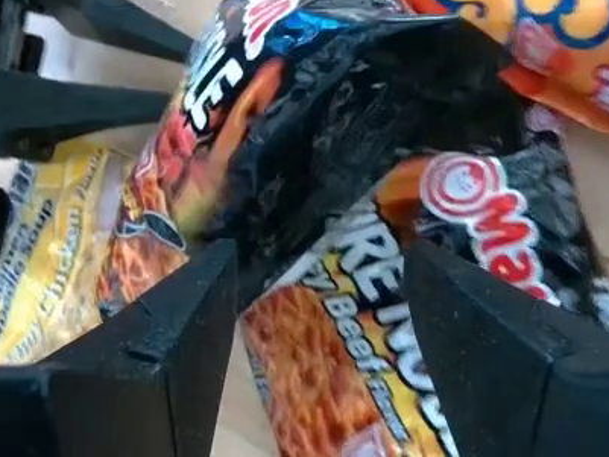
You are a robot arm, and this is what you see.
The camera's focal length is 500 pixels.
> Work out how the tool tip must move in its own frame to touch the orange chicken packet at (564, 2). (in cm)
right by 5.9 / up by 5.6 / forward by 3.6
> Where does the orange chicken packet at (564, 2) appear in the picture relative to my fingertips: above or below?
above
